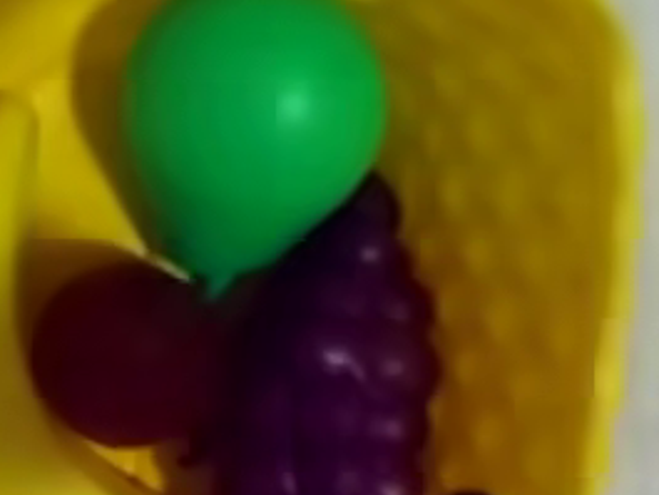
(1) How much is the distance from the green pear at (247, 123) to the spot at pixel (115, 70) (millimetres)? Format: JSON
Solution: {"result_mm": 58}
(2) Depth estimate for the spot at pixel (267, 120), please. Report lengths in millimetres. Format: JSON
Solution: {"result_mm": 219}
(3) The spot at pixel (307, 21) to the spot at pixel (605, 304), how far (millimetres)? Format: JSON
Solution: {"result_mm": 94}
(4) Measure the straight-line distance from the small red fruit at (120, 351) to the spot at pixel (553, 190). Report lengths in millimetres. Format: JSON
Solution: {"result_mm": 113}
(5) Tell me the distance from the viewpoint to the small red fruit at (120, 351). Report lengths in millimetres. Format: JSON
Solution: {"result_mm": 237}
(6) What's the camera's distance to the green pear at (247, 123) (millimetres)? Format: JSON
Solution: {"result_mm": 218}
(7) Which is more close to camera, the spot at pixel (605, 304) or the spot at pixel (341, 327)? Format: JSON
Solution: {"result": "spot at pixel (605, 304)"}
